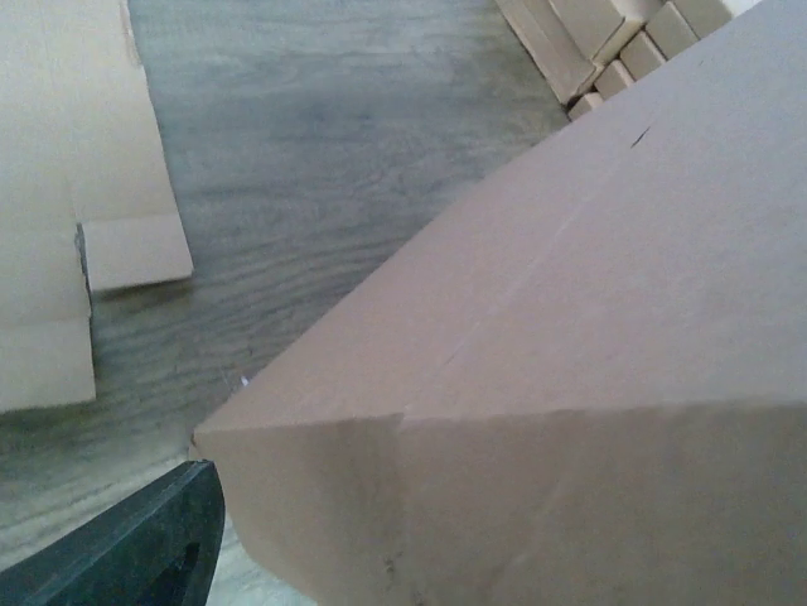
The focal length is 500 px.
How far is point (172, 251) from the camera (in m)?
0.314
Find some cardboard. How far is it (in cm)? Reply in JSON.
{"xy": [668, 28], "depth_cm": 47.9}
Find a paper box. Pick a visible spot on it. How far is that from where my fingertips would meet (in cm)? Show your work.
Where the fingertips would meet: at (411, 487), depth ≈ 9.5 cm
Paper box: at (570, 75), depth ≈ 54.9 cm
Ahead = object depth − fingertip depth = 54.9 − 9.5 = 45.4 cm
Right of the fingertips ≈ 18.1 cm
Down from the fingertips ≈ -29.5 cm
Distance = √(ahead² + right² + down²) = √(45.4² + 18.1² + (-29.5)²) = 57.1 cm
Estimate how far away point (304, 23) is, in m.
0.460
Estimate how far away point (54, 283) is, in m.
0.284
